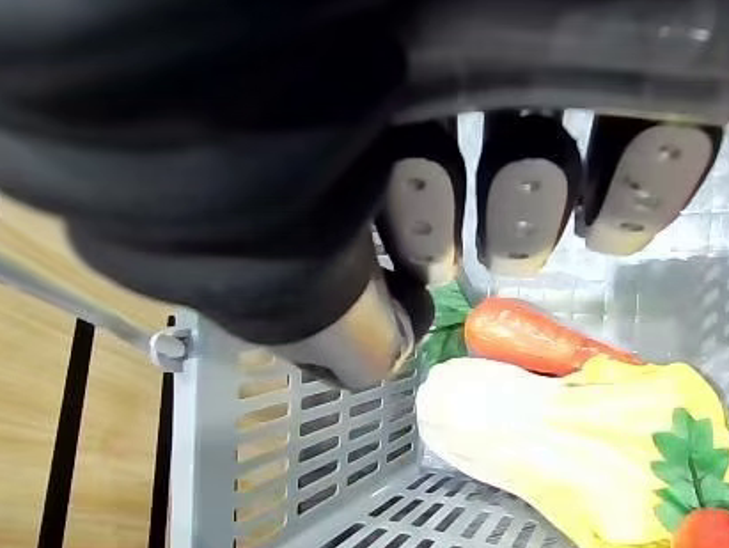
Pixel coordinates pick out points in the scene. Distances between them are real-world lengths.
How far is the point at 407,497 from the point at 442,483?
0.084 ft

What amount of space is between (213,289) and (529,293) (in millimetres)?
302

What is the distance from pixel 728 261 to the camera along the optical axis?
10.95 inches

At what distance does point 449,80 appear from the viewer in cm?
6.2

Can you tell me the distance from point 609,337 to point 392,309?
0.257 m

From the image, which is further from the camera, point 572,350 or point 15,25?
point 572,350

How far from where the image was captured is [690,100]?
0.193 feet

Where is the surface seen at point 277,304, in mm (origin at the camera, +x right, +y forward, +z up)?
(-12, 76, -4)

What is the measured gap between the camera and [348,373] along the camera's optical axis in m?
0.107

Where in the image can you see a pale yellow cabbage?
(572, 460)

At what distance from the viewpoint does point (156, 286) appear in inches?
2.82

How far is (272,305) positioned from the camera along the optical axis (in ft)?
0.248

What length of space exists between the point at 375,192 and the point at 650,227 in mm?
56

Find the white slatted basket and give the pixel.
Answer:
[272, 513]

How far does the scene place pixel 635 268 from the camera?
30.8cm

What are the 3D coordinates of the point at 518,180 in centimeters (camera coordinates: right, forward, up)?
(2.6, 8.9, 1.6)

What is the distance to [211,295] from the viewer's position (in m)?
0.072

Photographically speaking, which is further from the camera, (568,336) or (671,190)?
(568,336)

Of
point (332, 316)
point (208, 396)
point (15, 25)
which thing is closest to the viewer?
point (15, 25)
